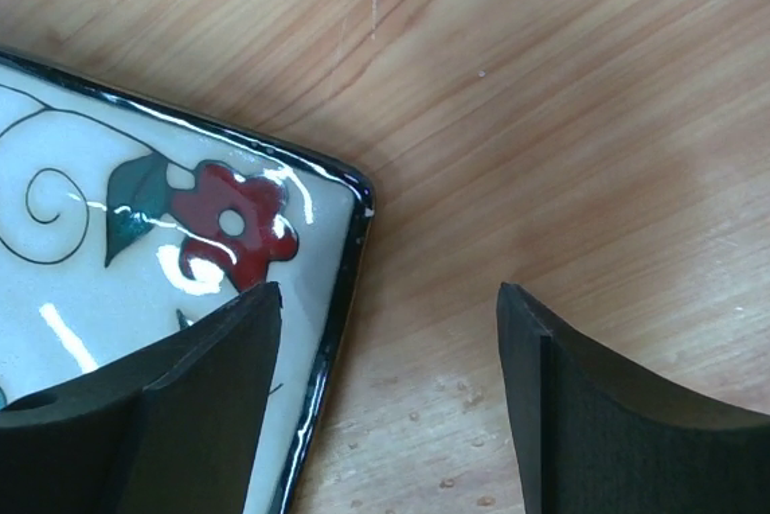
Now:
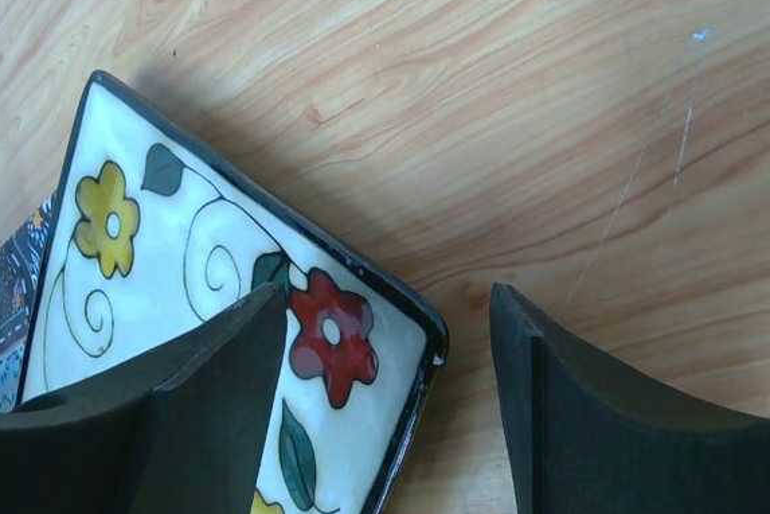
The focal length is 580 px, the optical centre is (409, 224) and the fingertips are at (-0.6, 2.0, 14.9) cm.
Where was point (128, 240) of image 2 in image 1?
out of view
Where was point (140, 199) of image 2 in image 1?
out of view
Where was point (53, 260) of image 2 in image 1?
out of view
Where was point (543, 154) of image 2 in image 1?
[271, 33]
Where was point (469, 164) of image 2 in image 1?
[214, 52]
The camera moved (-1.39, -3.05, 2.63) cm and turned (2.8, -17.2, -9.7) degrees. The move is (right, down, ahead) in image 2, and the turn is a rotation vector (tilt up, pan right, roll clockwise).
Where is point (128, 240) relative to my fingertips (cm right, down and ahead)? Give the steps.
In image 1: out of view, so can't triangulate
Depth by eye ≈ 23.5 cm
Right of the camera = (x - centre x) * depth / focal length = (128 - 409) * 23.5 / 580 = -11.4 cm
Down from the camera = (y - centre y) * depth / focal length = (240 - 224) * 23.5 / 580 = 0.6 cm
From the fingertips = (right, down, depth) - fingertips = (-11.4, 0.6, 23.5) - (-0.6, 2.0, 14.9) = (-10.8, -1.4, 8.6) cm
Would the fingertips close on that exact spot? no
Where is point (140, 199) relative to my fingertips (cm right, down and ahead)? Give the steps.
In image 1: out of view, so can't triangulate
Depth by eye ≈ 22.9 cm
Right of the camera = (x - centre x) * depth / focal length = (140 - 409) * 22.9 / 580 = -10.6 cm
Down from the camera = (y - centre y) * depth / focal length = (199 - 224) * 22.9 / 580 = -1.0 cm
From the fingertips = (right, down, depth) - fingertips = (-10.6, -1.0, 22.9) - (-0.6, 2.0, 14.9) = (-10.0, -3.0, 8.0) cm
Would the fingertips close on that exact spot? no
